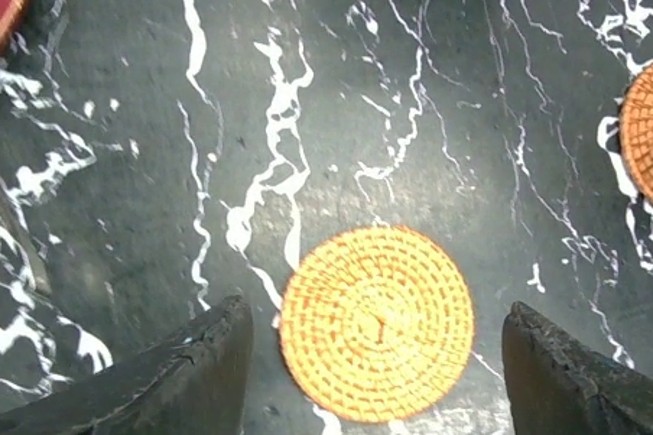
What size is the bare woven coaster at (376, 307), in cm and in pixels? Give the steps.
Actual size: about 9.7 cm
Edges: (377, 227), (377, 421)
Size in pixels = 421 - 227 = 194 px
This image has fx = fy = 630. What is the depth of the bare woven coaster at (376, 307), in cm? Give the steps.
Distance = focal length * actual size / size in pixels = 630 * 9.7 / 194 = 31.5 cm
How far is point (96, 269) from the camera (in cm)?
29.4
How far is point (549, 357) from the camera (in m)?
0.107
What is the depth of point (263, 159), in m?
0.317
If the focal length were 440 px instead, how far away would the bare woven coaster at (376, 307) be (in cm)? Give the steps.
Distance = focal length * actual size / size in pixels = 440 * 9.7 / 194 = 22.0 cm
